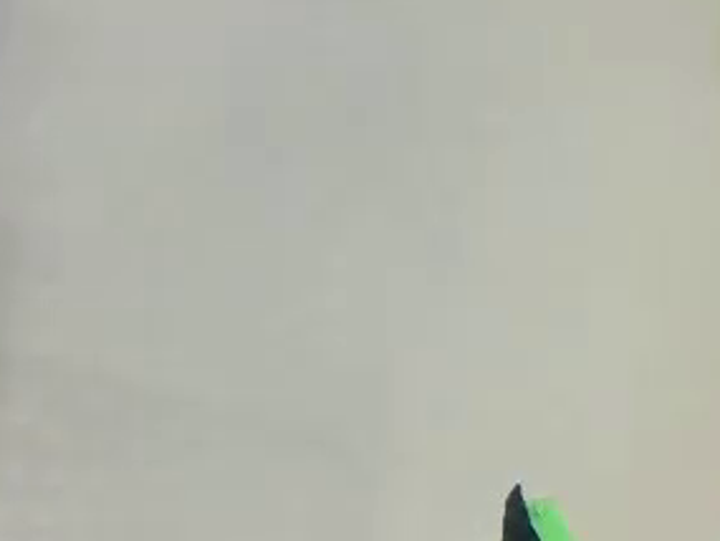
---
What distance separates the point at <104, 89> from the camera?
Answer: about 0.323 m
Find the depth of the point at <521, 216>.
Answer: about 0.331 m
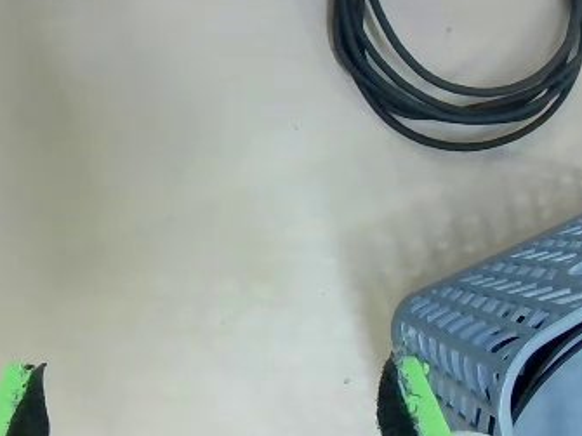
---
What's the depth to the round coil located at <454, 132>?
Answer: about 0.318 m
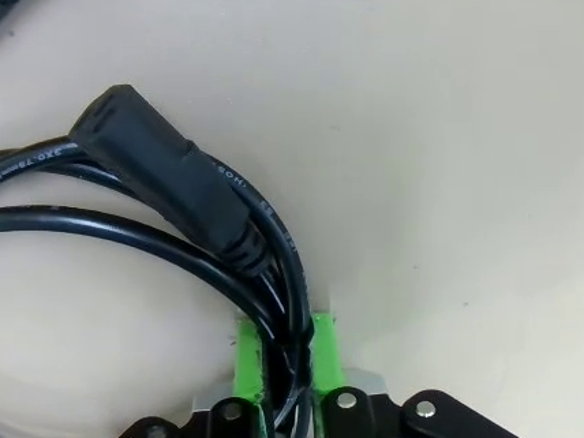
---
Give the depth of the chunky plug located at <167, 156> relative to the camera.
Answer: about 0.105 m
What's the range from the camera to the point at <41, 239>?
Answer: about 0.137 m
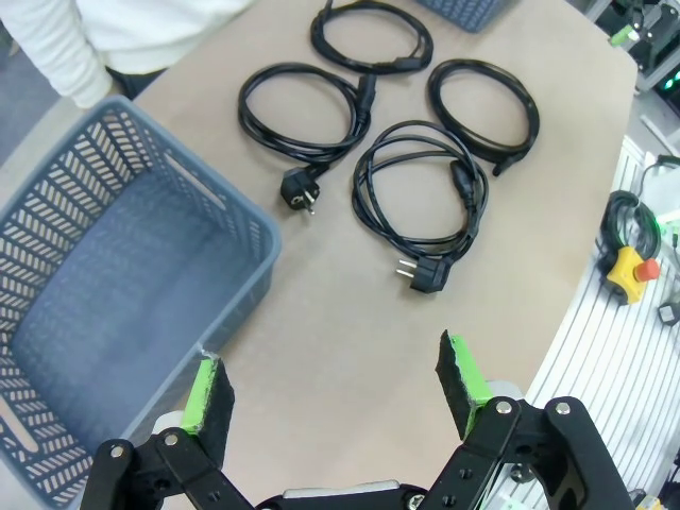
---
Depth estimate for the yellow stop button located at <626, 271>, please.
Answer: about 0.553 m
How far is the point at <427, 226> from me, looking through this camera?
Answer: about 0.422 m
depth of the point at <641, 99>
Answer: about 1.573 m
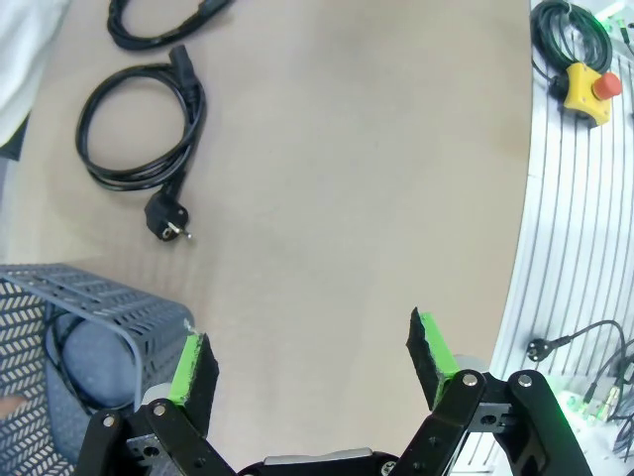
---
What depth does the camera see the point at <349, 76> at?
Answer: about 0.323 m
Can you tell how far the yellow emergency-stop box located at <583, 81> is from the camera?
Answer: about 0.394 m
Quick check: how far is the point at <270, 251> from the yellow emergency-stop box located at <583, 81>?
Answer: about 0.510 m
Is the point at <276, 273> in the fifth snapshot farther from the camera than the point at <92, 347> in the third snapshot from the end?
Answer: yes
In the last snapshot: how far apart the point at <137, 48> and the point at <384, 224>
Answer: about 0.328 m
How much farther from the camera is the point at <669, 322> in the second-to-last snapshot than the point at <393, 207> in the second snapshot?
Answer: 0.258 m
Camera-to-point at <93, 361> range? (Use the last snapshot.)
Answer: about 0.342 m
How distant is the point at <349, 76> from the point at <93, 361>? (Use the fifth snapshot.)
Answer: about 0.415 m
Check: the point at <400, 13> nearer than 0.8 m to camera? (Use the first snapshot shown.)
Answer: yes
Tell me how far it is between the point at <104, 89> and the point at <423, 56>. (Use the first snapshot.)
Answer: about 0.117 m
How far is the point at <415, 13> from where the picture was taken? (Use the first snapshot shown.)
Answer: about 0.331 m
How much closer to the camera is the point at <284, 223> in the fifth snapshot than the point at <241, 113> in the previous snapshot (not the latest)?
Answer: 0.090 m
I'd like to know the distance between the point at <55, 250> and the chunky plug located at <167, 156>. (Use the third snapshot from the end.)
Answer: about 0.061 m
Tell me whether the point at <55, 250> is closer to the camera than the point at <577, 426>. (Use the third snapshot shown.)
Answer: yes
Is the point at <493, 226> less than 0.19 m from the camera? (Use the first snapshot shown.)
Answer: no
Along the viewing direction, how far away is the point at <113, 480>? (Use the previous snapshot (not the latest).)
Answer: about 0.072 m
